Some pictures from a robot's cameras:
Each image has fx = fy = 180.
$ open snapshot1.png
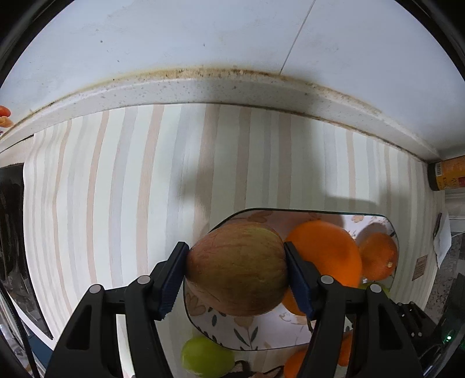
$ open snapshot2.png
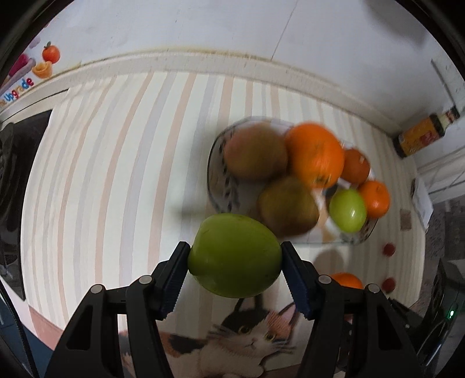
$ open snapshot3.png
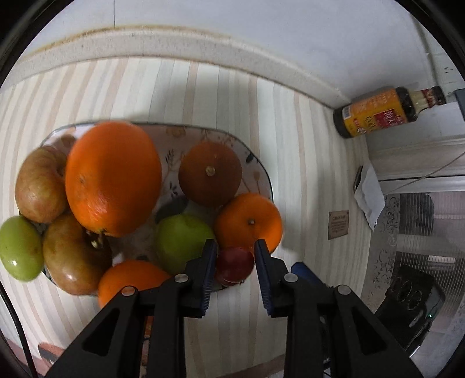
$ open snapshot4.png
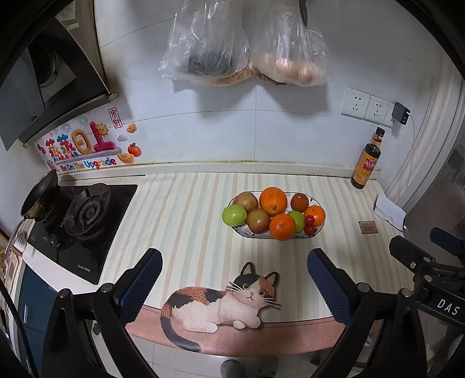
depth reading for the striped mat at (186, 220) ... 0.510 metres
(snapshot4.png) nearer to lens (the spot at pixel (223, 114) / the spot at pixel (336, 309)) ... the spot at pixel (336, 309)
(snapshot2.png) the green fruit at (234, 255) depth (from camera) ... 0.088 metres
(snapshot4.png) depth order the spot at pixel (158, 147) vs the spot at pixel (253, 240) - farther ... the spot at pixel (158, 147)
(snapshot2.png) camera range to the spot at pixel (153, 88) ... 0.233 metres
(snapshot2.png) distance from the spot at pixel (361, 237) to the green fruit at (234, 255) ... 0.226 metres
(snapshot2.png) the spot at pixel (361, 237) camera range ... 0.208 metres
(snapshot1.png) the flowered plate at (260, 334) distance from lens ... 0.155 metres
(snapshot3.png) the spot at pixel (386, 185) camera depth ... 0.398 metres
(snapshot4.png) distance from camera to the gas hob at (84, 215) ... 0.505 metres
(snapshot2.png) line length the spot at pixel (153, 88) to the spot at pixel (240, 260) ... 0.292 metres
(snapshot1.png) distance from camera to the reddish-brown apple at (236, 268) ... 0.088 metres
